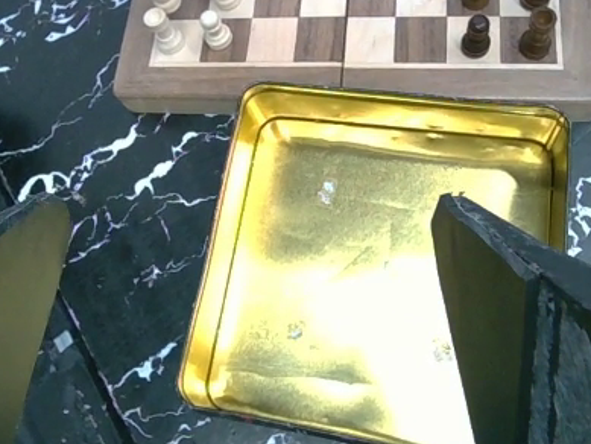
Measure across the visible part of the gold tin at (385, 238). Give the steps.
Actual span ≈ 17.7 cm
Edges: (343, 437), (415, 98)
Span in the image = sqrt((415 - 343)^2 + (437 - 98)^2) = 347 px
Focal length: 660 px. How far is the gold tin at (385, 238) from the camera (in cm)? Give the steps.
Distance from the camera = focal length * actual span / span in the image = 660 * 17.7 / 347 = 33.7 cm
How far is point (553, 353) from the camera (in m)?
0.087
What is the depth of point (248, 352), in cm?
35.4
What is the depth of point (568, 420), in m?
0.082
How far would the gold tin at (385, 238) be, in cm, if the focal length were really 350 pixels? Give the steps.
Distance from the camera = focal length * actual span / span in the image = 350 * 17.7 / 347 = 17.9 cm
